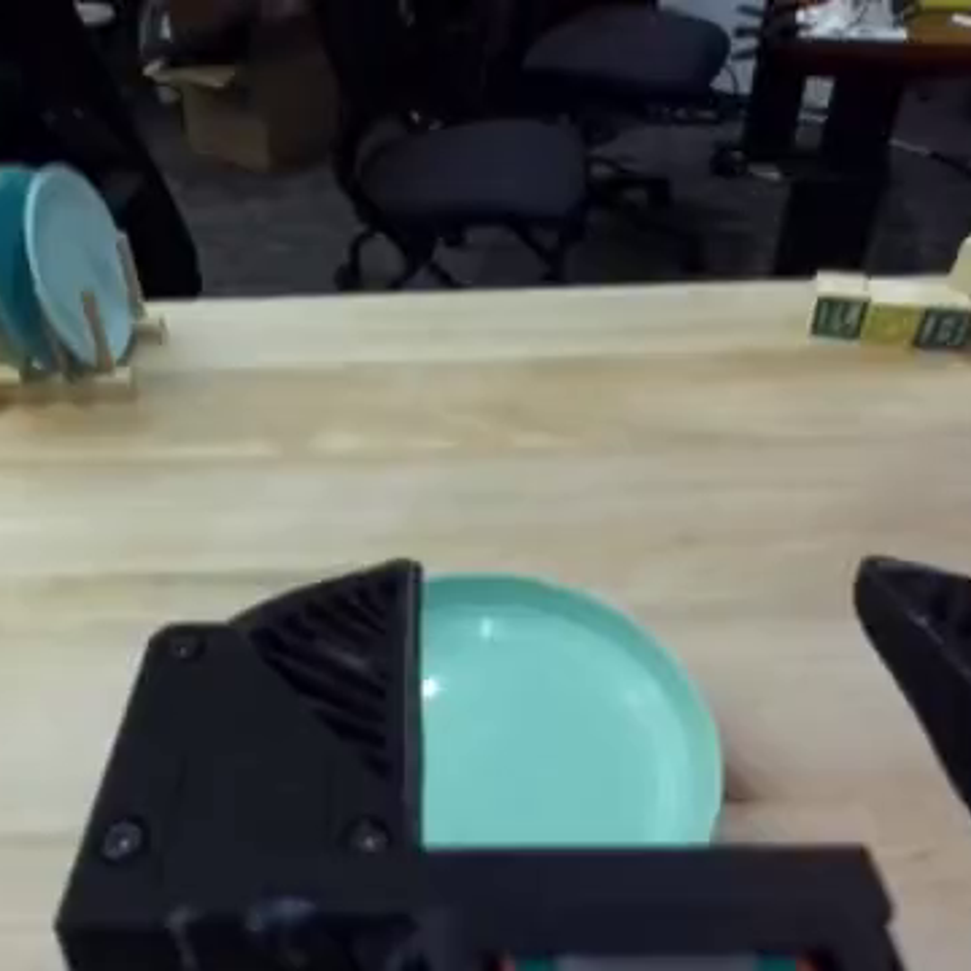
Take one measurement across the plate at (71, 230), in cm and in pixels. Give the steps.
Actual size ≈ 11.7 cm
Opposite edges: (59, 164), (92, 361)
Size in the image = √((92 − 59)² + (361 − 164)²) = 200 px
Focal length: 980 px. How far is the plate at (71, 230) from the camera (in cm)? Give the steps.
Depth = focal length × actual size / size in the image = 980 × 11.7 / 200 = 57.3 cm
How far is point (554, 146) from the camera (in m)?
1.998
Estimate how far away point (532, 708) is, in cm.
40.9
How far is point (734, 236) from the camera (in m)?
2.652
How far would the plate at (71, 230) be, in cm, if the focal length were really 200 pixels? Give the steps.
Depth = focal length × actual size / size in the image = 200 × 11.7 / 200 = 11.7 cm
